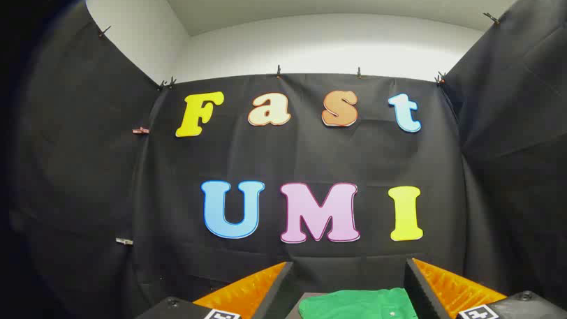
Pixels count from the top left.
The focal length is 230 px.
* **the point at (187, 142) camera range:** 122cm
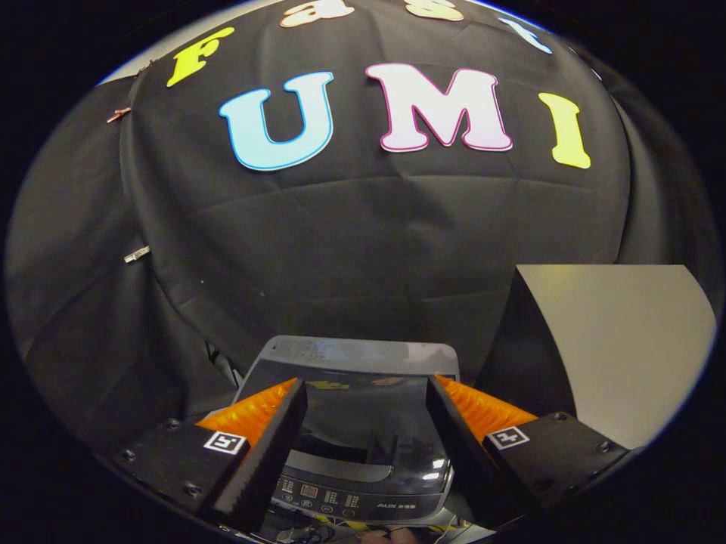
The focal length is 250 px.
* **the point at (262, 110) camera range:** 48cm
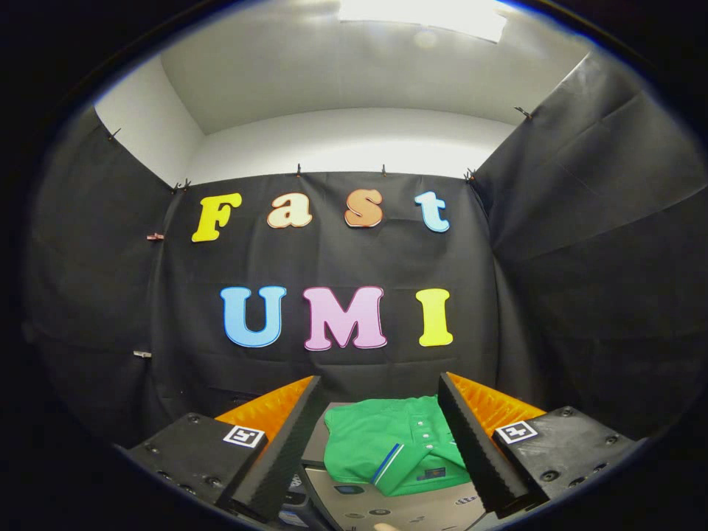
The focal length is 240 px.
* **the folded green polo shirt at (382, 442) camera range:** 31cm
